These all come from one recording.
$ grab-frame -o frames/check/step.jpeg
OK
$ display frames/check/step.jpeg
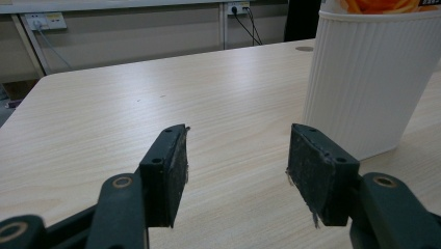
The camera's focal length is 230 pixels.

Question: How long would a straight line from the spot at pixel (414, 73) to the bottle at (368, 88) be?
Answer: 3.6 cm

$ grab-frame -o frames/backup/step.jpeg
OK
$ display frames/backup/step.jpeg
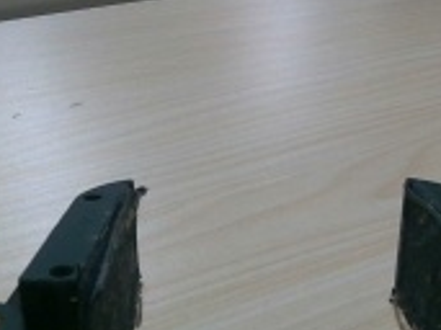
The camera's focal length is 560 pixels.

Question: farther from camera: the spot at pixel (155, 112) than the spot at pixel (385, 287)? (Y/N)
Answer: Y

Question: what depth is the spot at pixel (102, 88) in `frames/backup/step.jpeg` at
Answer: 33.8 cm

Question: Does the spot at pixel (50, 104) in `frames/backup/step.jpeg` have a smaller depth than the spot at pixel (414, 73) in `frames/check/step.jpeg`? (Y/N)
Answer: N

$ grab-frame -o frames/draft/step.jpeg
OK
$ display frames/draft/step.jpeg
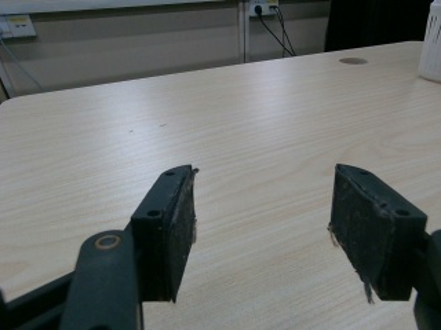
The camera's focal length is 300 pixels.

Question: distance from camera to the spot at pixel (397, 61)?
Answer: 55.7 cm

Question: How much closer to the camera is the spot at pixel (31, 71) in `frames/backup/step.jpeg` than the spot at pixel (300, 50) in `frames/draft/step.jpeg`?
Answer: 141.4 cm

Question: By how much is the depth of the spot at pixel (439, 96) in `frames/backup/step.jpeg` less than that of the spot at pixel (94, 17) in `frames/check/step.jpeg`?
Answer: 96.8 cm

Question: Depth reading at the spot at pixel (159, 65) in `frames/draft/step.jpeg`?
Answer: 152.5 cm

